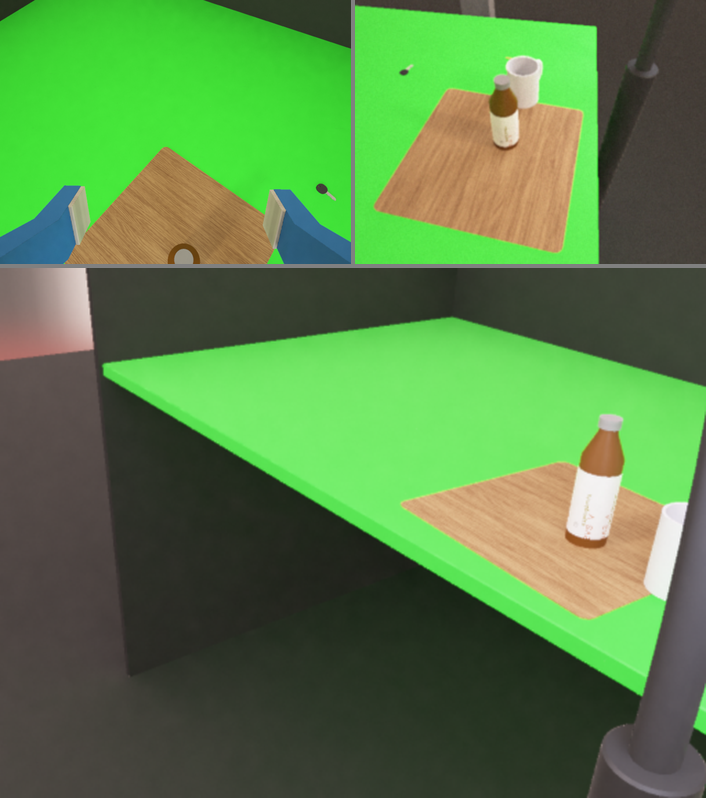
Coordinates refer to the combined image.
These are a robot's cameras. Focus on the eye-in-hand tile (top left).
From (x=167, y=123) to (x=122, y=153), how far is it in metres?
0.16

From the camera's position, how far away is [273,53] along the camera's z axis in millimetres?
862

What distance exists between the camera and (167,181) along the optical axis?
0.62 metres

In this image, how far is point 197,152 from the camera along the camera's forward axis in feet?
2.18

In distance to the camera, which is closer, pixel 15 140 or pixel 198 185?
pixel 198 185

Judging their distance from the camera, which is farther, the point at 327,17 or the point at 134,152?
the point at 327,17

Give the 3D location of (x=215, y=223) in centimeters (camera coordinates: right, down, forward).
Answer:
(9.5, 21.9, 56.3)

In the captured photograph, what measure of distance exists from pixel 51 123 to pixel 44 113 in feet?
0.17

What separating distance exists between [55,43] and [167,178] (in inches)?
28.44

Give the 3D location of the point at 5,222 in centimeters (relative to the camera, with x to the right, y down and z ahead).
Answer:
(-42.1, 22.5, 58.1)

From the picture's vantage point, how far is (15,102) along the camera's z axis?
782 millimetres

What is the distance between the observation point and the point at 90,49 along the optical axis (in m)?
0.91

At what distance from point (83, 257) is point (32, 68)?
2.253 feet

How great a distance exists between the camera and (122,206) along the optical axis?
591 mm

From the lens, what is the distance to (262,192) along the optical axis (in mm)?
601

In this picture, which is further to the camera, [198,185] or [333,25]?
[333,25]

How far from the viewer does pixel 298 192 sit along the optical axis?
0.60m
